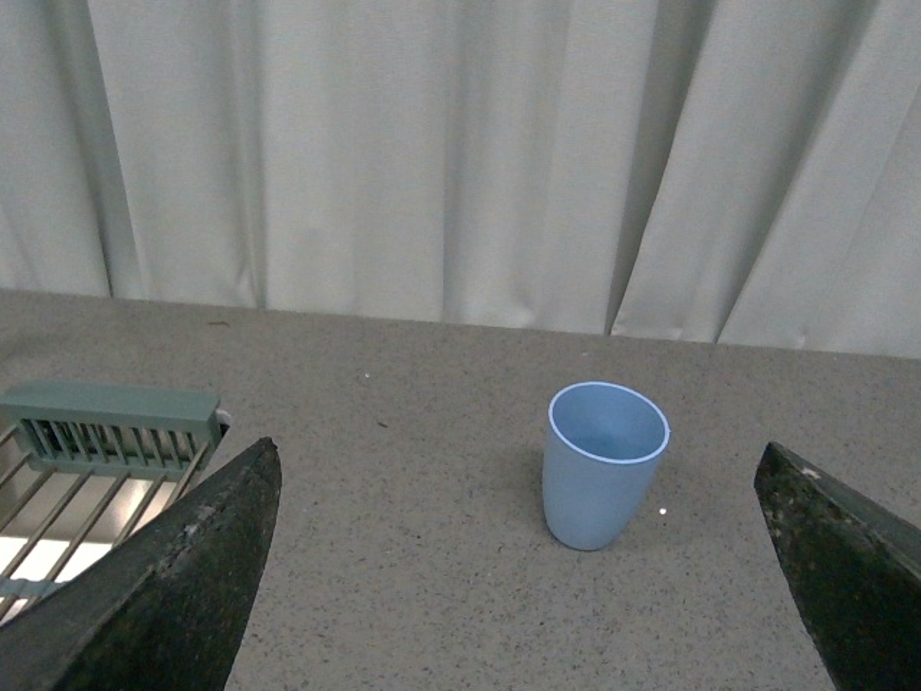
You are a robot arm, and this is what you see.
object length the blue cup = 116 millimeters.
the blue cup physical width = 72 millimeters.
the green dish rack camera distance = 495 millimeters.
